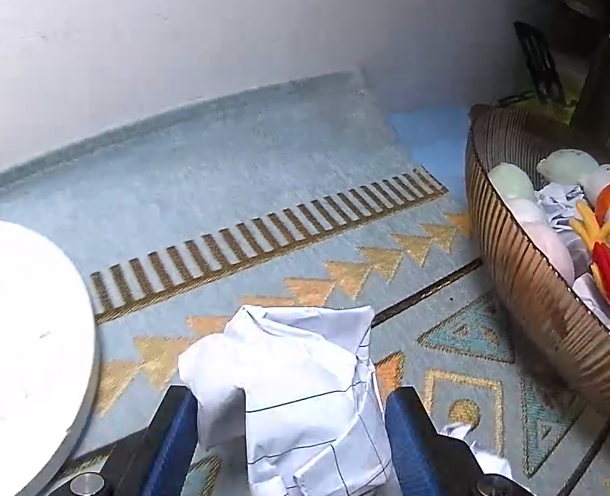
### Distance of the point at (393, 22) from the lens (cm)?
The camera is 32.9 centimeters from the point at (393, 22).

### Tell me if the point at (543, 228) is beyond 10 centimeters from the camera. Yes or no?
Yes.

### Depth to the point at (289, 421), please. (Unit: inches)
Roughly 4.0 inches.

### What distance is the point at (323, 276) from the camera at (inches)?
It's about 9.5 inches away.

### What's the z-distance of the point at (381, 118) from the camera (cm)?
Its depth is about 35.1 centimeters.

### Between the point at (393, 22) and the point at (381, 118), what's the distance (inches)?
I get 3.2 inches.

